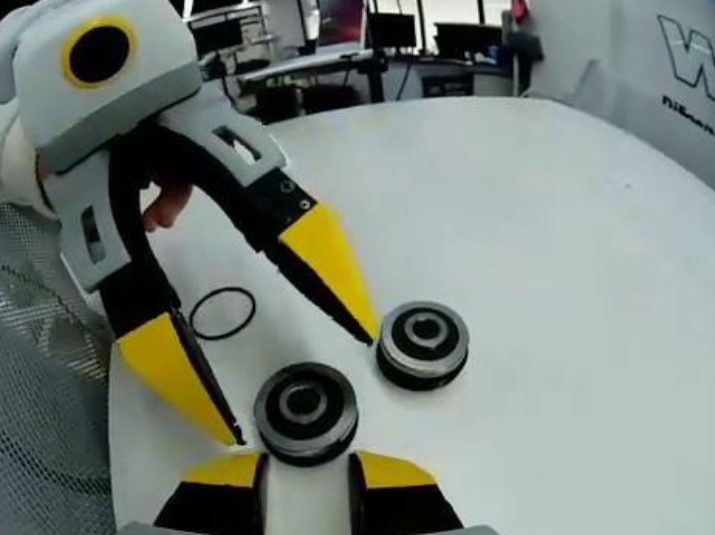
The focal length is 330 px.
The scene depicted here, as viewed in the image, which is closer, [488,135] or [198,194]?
[198,194]

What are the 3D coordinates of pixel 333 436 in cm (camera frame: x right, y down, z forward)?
(-0.7, 6.2, 10.8)

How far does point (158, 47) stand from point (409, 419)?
0.593 feet

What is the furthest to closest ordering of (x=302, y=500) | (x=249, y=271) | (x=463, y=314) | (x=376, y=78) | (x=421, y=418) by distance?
(x=376, y=78) → (x=249, y=271) → (x=463, y=314) → (x=421, y=418) → (x=302, y=500)

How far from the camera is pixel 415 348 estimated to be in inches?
5.40

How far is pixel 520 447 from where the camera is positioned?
0.115 meters

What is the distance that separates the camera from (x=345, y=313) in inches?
4.21

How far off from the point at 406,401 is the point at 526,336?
0.079 meters

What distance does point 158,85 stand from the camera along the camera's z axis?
0.094m

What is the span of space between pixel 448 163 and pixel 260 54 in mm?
4220

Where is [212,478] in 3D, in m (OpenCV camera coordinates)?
(-0.040, 0.060, 0.073)

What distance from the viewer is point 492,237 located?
233 millimetres

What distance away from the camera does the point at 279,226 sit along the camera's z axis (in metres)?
0.103

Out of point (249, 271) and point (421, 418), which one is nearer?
point (421, 418)

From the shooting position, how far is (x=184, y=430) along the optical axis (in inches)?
4.87

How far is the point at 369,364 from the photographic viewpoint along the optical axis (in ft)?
0.504

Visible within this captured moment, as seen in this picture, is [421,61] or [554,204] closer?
[554,204]

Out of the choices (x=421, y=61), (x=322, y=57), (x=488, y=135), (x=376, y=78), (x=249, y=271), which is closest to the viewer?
(x=249, y=271)

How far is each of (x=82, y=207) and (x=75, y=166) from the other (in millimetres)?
21

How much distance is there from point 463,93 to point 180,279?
7.307ft

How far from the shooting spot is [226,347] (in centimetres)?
16.4

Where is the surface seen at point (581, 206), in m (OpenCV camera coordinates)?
(0.231, -0.066, 0.276)

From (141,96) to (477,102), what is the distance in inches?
29.41
